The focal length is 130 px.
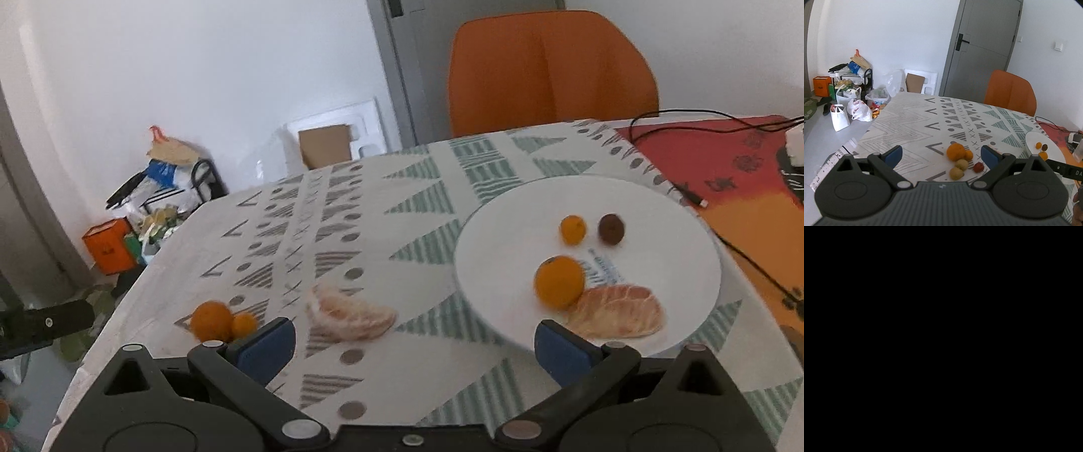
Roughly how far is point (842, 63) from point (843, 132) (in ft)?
3.705

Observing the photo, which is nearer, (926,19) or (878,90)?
(926,19)

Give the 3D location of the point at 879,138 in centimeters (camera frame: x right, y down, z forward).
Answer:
(-15.5, 5.5, 29.0)

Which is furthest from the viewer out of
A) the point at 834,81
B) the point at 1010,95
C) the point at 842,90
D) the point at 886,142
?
the point at 834,81

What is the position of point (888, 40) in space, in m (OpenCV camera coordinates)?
(-0.714, -0.998, 1.376)

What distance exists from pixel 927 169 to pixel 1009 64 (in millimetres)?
1878

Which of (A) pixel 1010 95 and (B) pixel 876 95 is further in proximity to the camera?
(B) pixel 876 95

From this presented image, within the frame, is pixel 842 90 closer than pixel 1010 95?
No

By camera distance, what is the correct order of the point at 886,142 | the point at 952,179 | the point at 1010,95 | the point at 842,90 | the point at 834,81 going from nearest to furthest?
1. the point at 952,179
2. the point at 886,142
3. the point at 1010,95
4. the point at 842,90
5. the point at 834,81

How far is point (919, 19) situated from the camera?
126.6 cm

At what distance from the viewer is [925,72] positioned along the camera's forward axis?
1.643 meters

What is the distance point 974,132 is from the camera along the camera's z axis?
1.259 feet

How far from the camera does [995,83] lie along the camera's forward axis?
76.9 cm

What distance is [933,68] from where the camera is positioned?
1.639 m

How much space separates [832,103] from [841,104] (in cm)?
47.2

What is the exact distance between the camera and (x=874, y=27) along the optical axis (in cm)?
124.5

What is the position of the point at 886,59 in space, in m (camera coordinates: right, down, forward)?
(-0.766, -0.772, 1.515)

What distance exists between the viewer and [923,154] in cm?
28.2

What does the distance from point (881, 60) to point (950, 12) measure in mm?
1103

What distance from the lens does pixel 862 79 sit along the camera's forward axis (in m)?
1.408

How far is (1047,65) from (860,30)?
2.302 m

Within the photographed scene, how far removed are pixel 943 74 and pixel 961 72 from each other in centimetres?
24.3

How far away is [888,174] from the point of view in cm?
6.7
